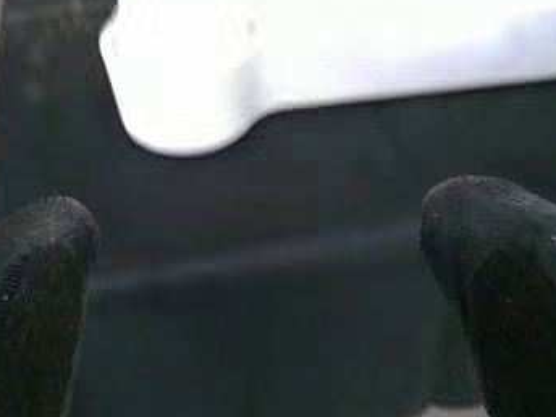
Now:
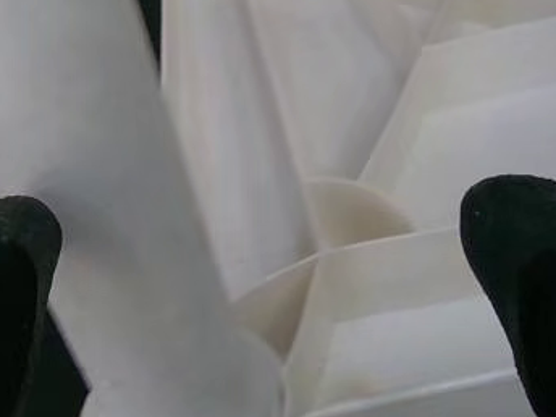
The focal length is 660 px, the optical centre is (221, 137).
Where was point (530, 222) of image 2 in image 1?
on the gripper
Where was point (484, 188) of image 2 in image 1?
on the gripper
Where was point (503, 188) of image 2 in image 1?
on the gripper
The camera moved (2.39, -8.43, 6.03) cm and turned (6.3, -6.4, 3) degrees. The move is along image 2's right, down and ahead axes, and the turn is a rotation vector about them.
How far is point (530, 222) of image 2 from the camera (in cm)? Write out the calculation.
In image 1: it moves with the camera, so can't triangulate
Estimated depth ≈ 8.3 cm
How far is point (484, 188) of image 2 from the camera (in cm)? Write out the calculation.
In image 1: it moves with the camera, so can't triangulate
Estimated depth ≈ 9.7 cm
